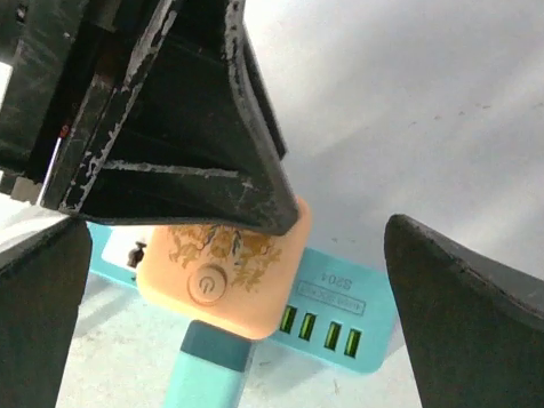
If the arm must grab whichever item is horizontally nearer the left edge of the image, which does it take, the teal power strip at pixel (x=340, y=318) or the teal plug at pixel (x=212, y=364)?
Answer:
The teal plug
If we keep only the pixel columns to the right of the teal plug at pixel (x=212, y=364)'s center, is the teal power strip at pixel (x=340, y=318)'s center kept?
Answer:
Yes
